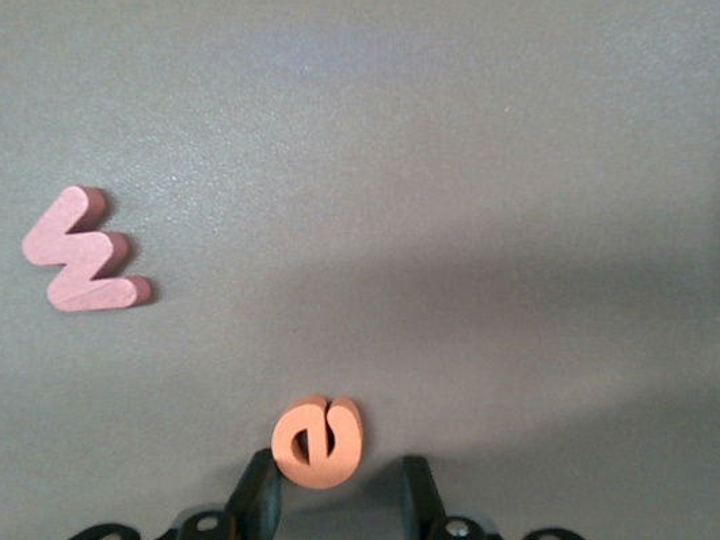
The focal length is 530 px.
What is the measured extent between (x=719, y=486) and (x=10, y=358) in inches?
8.32

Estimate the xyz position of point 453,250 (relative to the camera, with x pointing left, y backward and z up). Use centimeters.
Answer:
(-2.6, -14.5, 0.5)

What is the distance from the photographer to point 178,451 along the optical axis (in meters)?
0.156

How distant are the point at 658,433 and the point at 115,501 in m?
0.162

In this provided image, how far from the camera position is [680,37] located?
0.137m

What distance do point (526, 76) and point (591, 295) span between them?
2.44 inches

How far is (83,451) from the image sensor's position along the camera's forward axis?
0.519 ft

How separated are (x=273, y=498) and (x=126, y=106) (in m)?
0.118

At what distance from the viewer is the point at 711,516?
0.144 meters

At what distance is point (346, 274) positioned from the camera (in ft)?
0.486

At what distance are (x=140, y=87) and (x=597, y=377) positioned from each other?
5.96 inches

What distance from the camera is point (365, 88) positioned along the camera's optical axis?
144 millimetres

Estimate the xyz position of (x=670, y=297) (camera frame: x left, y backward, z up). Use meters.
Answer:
(-0.086, -0.141, -0.008)

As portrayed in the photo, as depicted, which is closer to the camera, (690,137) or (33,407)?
(690,137)

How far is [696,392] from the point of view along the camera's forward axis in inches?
5.61

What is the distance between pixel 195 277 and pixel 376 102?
7.0 cm

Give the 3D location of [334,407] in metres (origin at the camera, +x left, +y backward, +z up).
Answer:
(0.007, -0.144, -0.038)

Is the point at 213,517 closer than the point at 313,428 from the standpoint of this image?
Yes

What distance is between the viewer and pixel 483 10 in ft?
0.461

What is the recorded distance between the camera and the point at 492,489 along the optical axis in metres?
0.149

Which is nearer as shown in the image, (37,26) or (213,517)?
(213,517)
